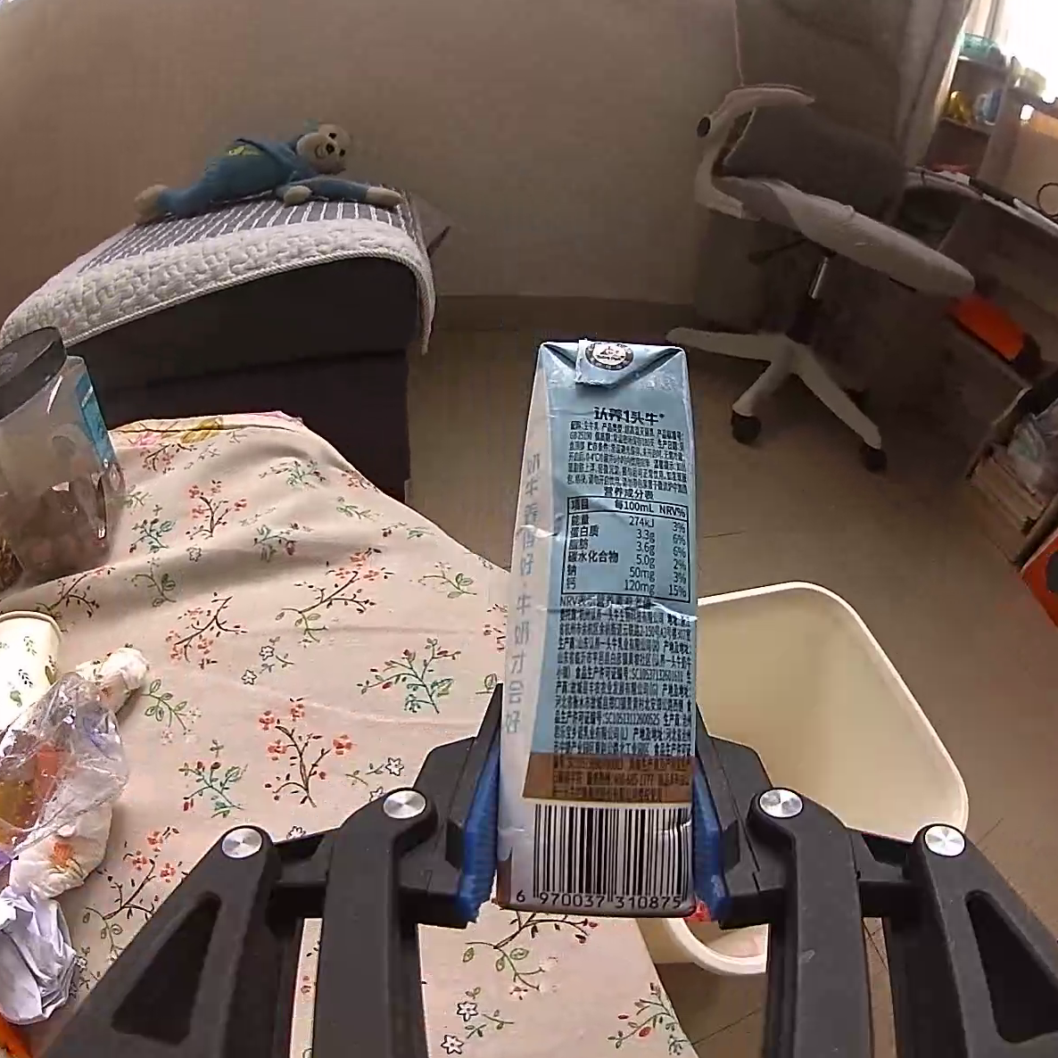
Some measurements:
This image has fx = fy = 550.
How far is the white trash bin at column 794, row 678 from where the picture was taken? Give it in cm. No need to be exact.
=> about 42 cm
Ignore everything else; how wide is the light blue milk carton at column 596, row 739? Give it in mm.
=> about 33 mm
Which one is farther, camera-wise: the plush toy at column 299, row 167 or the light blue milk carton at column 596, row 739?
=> the plush toy
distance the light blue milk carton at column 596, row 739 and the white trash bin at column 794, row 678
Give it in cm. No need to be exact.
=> about 37 cm
